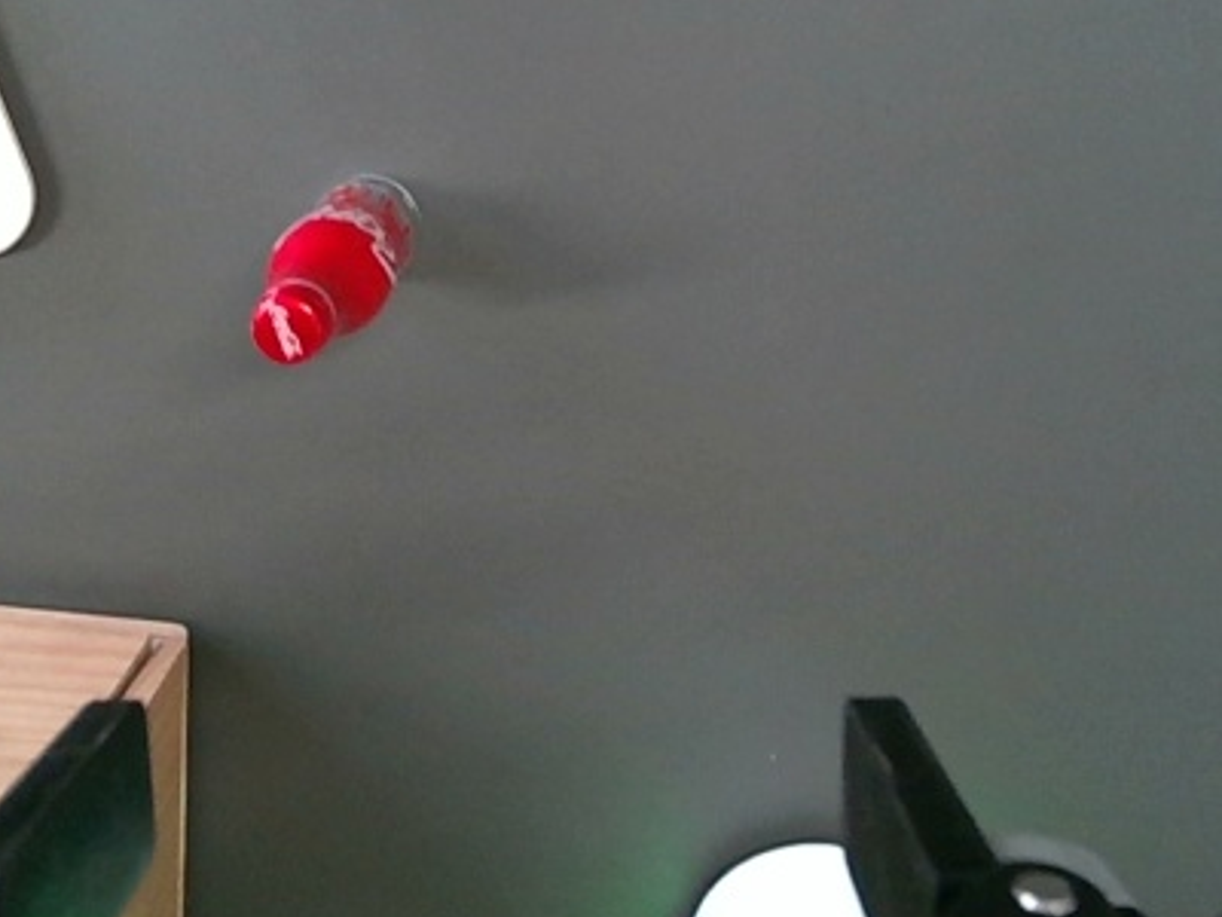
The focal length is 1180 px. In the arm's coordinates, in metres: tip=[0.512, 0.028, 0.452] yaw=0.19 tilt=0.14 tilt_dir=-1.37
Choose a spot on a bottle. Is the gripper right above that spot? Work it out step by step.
Bottle: pixel (337, 267)
Spot straight below the gripper: (538, 183)
Gap right in the image: about -0.075 m
Gap up in the image: about -0.008 m
Image right, in the arm's axes = (cos(yaw), sin(yaw)) = (cos(0.19), sin(0.19)) = (0.982, 0.189)
Image up, in the arm's axes = (-sin(yaw), cos(yaw)) = (-0.189, 0.982)
Move = gap right * image right + gap up * image up = -0.075 * (0.982, 0.189) + (-0.008) * (-0.189, 0.982) = (-0.072, -0.022) m
Goal = tip + move = (0.512, 0.028) + (-0.072, -0.022) = (0.440, 0.006) m
Distance to move = sqrt((-0.072)^2 + (-0.022)^2) = 0.075 m
Lined up (within 0.02 m)? 0.075 >= 0.02, so no
